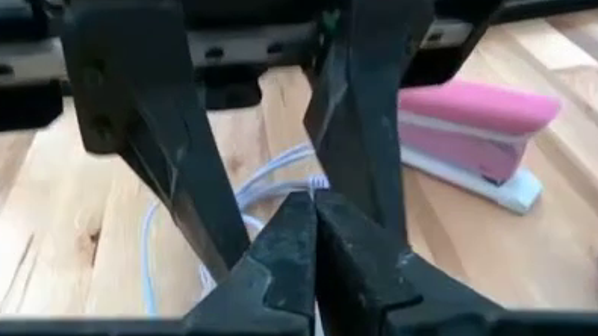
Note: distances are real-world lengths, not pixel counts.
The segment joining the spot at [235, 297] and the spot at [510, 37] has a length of 48.6 cm.
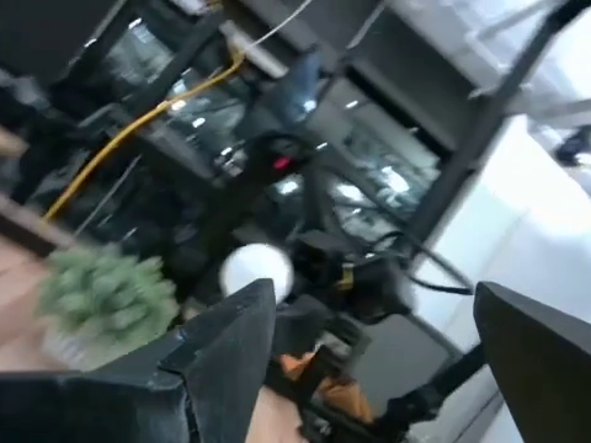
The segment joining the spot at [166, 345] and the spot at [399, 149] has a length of 309.3 cm.
